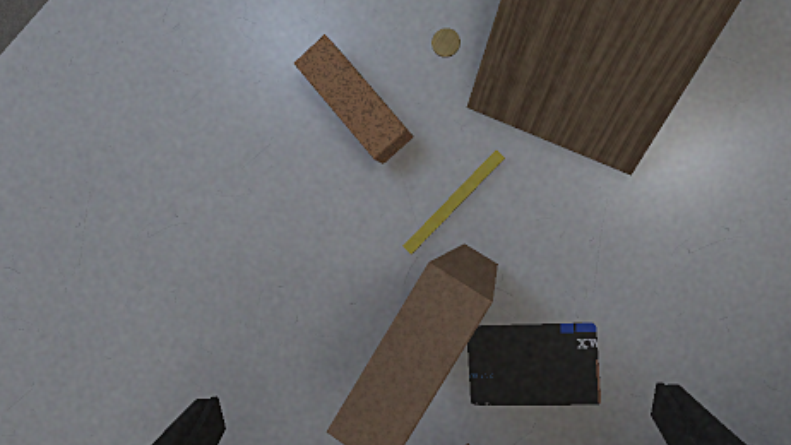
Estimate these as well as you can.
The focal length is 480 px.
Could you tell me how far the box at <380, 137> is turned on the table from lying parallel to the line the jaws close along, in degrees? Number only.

51

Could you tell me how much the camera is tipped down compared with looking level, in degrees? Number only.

77

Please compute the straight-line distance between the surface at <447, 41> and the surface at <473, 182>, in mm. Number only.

100

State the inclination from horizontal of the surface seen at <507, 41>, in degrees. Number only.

37

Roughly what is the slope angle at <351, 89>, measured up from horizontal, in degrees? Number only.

0

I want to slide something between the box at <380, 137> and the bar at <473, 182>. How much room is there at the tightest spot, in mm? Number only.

48

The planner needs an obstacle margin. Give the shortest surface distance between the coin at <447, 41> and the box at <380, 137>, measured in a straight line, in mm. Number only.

49

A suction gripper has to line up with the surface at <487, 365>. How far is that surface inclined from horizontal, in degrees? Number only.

0

